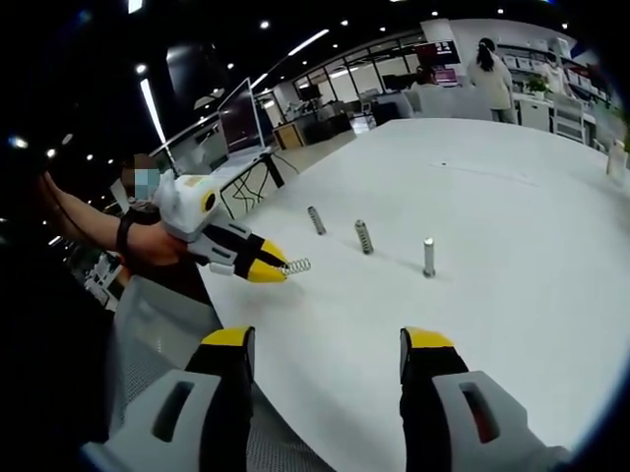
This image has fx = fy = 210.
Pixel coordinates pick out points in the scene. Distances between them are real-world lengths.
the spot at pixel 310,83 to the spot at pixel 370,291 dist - 6.42 metres
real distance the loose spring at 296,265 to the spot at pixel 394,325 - 0.14 metres
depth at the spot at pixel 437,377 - 0.05 metres
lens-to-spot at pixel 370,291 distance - 0.26 metres
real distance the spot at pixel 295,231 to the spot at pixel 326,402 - 0.34 metres
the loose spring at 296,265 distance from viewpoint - 0.27 metres
